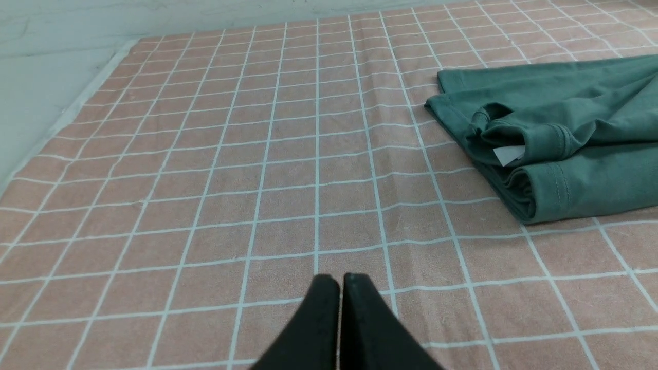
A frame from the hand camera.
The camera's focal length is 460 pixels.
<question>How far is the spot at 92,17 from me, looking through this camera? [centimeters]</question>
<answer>72.3 cm</answer>
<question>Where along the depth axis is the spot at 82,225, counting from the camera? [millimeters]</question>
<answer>368 mm</answer>
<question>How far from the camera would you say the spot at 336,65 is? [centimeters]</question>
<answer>55.9 cm</answer>
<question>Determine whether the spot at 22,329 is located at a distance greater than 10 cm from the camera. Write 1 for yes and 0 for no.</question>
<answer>1</answer>
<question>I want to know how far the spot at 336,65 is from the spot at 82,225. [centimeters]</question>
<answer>33.1 cm</answer>
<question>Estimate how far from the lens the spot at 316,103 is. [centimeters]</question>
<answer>48.8 cm</answer>
